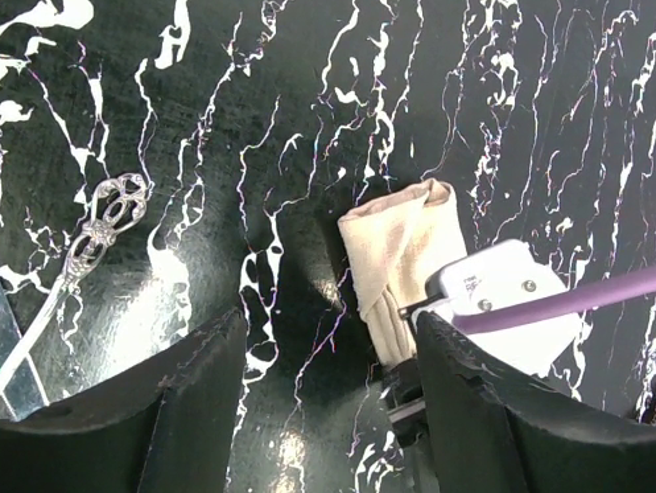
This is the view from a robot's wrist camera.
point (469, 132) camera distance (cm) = 38.2
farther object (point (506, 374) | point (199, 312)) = point (199, 312)
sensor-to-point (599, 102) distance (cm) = 46.1
